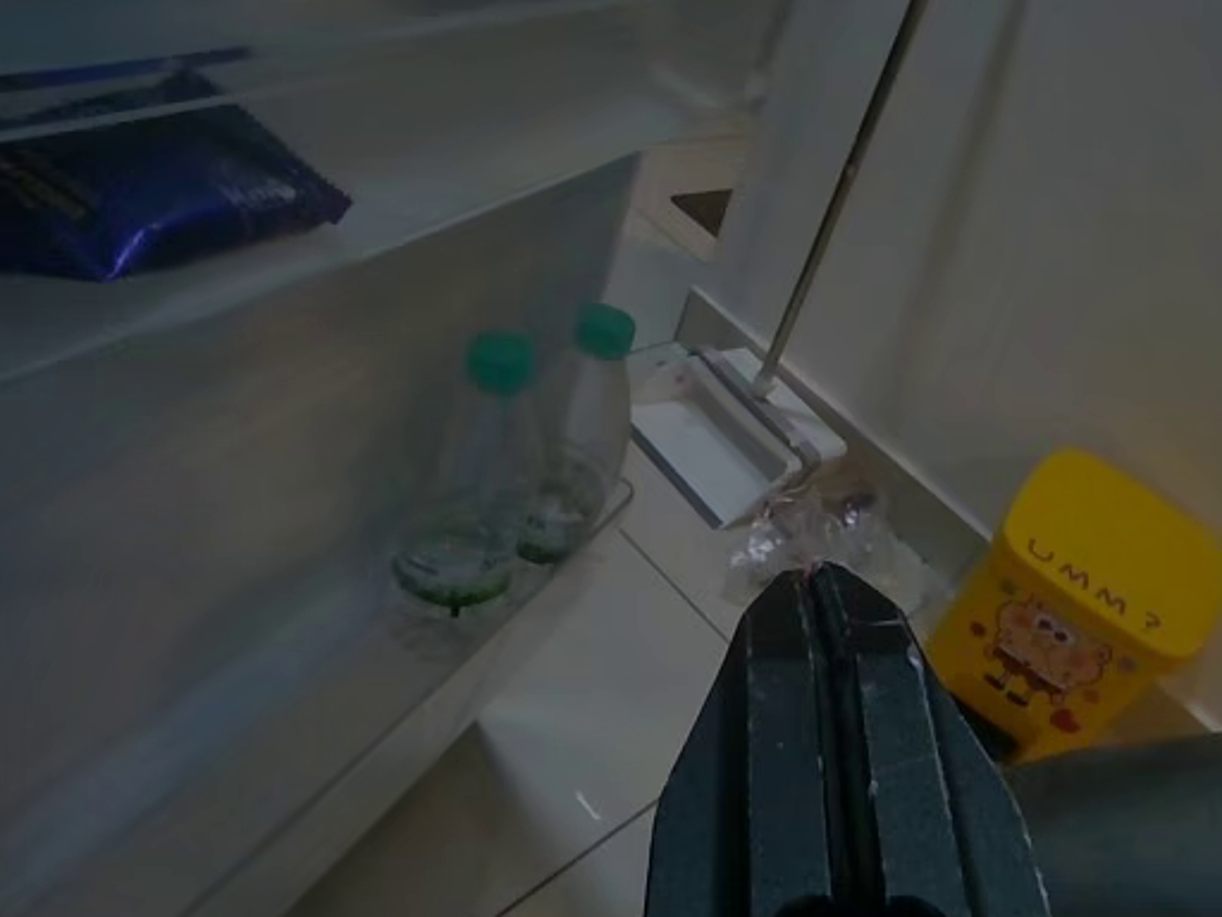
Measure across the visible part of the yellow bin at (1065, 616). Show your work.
Real size ≈ 19.1 cm
Opposite edges: (976, 561), (1167, 679)
Size in the image = √((1167 - 976)² + (679 - 561)²) = 225 px
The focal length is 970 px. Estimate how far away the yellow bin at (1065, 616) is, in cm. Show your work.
Distance = focal length · real size / size in the image = 970 · 19.1 / 225 = 82.3 cm
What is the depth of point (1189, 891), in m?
0.229
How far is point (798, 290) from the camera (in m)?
0.994
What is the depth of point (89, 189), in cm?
16.2
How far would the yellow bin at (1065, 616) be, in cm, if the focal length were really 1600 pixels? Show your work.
Distance = focal length · real size / size in the image = 1600 · 19.1 / 225 = 135.8 cm
